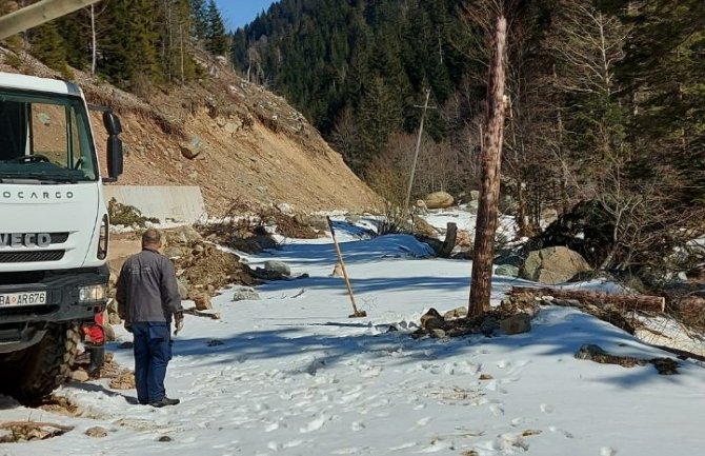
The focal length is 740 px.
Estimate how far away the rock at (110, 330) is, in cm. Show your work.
Edges: (107, 316), (112, 341)
Real span: about 36.1 cm
Apparent span = sqrt((112 - 107)^2 + (341 - 316)^2) = 25 px
Depth = focal length * real span / apparent span = 740 * 36.1 / 25 = 1068.6 cm
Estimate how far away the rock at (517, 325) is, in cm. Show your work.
Edges: (499, 325), (531, 322)
Real span: about 37.7 cm
Apparent span = sqrt((531 - 499)^2 + (325 - 322)^2) = 32 px
Depth = focal length * real span / apparent span = 740 * 37.7 / 32 = 871.8 cm
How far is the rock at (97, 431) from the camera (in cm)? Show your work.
Edges: (84, 431), (107, 432)
Real span: about 18.7 cm
Apparent span = sqrt((107 - 84)^2 + (432 - 431)^2) = 23 px
Depth = focal length * real span / apparent span = 740 * 18.7 / 23 = 601.7 cm
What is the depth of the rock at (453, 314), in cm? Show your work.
Edges: (443, 316), (467, 311)
Real span: about 37.0 cm
Apparent span = sqrt((467 - 443)^2 + (316 - 311)^2) = 25 px
Depth = focal length * real span / apparent span = 740 * 37.0 / 25 = 1095.2 cm
